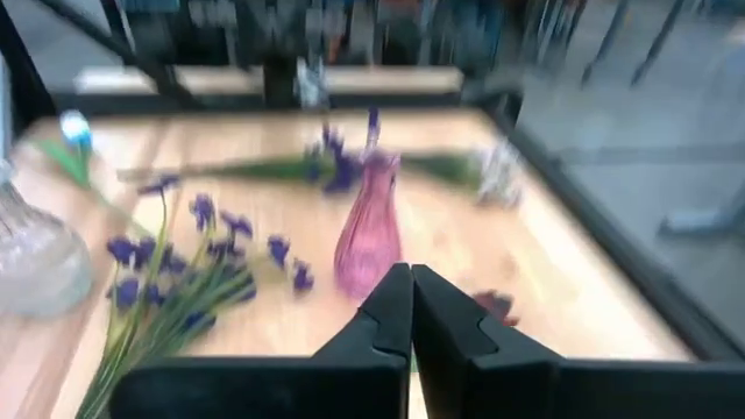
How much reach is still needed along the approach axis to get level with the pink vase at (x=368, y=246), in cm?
About 20.3 centimetres.

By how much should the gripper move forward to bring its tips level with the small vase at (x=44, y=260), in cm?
16.5 centimetres or so.

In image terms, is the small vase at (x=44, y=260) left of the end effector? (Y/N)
Y

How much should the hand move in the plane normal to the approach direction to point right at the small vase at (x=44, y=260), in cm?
It's 27.2 centimetres to the left and 8.4 centimetres down.

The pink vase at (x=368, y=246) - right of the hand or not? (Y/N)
N

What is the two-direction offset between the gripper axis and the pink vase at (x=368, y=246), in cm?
The in-plane displacement from the gripper axis to the pink vase at (x=368, y=246) amounts to 1.6 centimetres to the left and 8.9 centimetres down.

